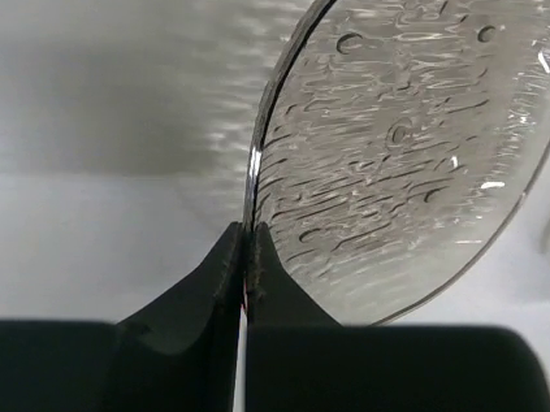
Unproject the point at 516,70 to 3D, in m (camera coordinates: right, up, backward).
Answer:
(0.087, 0.049, -0.181)

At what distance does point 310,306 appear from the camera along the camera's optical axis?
0.088 meters

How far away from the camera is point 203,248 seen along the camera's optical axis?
0.573 ft

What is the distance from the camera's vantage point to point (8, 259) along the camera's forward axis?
14.7cm

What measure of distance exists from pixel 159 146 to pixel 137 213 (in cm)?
2.4

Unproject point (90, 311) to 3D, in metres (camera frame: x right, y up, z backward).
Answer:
(-0.061, -0.035, -0.170)

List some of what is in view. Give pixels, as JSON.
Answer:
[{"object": "textured glass", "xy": [424, 103]}]

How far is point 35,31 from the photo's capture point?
11.6cm

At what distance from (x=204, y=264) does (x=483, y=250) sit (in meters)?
0.172

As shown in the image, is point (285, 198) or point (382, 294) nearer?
point (285, 198)

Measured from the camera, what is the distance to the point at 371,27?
0.148 meters

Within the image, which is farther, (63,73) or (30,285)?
(30,285)

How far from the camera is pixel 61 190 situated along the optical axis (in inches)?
5.58

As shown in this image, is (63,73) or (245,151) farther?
(245,151)

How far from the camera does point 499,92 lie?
184 mm

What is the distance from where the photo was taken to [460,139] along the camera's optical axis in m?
0.186

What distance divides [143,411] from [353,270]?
155 mm

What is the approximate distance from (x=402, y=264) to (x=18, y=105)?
0.491 feet
